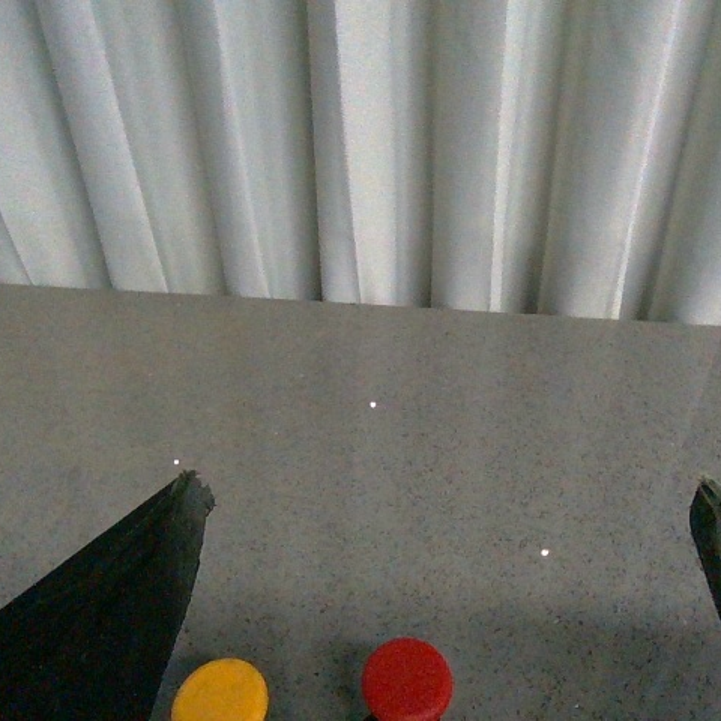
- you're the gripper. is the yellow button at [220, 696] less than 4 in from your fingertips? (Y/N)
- N.
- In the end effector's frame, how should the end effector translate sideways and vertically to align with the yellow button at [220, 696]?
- 3.1 in to the left, 6.6 in down.
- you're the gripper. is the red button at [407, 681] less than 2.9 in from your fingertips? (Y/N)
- N.
